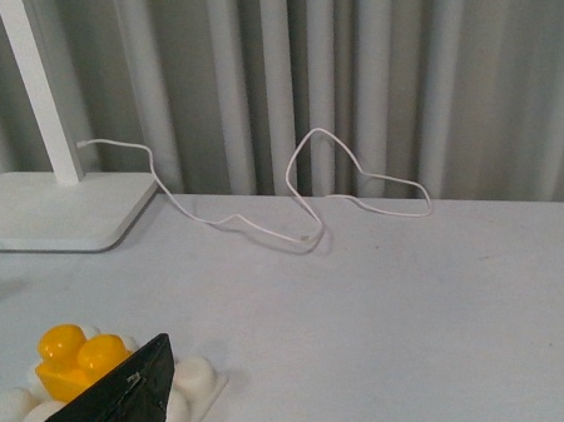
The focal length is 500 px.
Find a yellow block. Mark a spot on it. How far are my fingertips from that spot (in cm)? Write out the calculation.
Where the fingertips would meet: at (365, 347), depth ≈ 10.0 cm
Yellow block: at (77, 361), depth ≈ 28.9 cm
Ahead = object depth - fingertip depth = 28.9 - 10.0 = 18.9 cm
Right of the fingertips ≈ -15.3 cm
Down from the fingertips ≈ 5.1 cm
Straight-line distance = √(ahead² + right² + down²) = √(18.9² + (-15.3)² + 5.1²) = 24.8 cm
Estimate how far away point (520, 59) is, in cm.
54.9
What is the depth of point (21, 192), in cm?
58.0
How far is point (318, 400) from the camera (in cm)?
33.9
